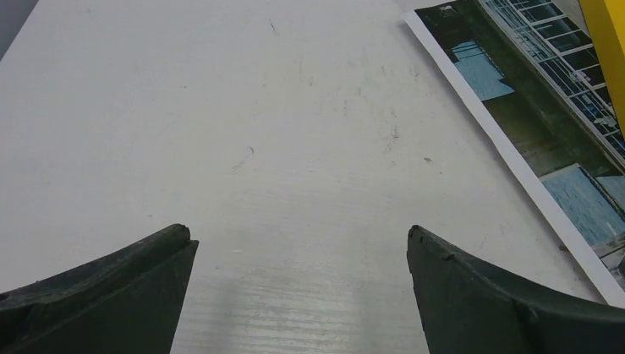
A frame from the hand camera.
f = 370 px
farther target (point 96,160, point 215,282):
Point 96,160.
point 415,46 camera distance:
28.7 centimeters.
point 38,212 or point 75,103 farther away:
Point 75,103.
